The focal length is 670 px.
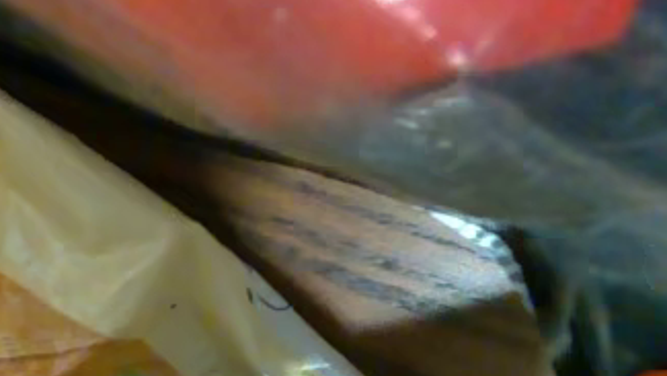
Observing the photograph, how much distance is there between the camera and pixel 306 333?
87mm

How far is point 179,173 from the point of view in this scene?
0.083 metres

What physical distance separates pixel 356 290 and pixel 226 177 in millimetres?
23

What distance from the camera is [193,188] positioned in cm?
8.4

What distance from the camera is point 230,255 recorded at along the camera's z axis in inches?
3.29

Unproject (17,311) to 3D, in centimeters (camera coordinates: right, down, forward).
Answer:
(-4.1, 1.6, 8.2)

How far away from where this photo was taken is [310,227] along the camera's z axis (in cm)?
8.4

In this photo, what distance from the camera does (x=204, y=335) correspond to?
8.7 cm

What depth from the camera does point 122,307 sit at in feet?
0.279

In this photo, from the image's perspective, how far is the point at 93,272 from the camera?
8.3 cm

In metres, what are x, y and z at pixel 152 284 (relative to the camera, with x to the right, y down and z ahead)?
(-0.024, 0.013, 0.084)

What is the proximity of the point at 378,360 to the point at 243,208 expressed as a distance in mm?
30

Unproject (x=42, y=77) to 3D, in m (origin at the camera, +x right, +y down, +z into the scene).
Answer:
(-0.036, -0.014, 0.079)

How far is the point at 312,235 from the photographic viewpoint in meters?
0.085

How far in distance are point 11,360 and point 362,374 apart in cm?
4.8
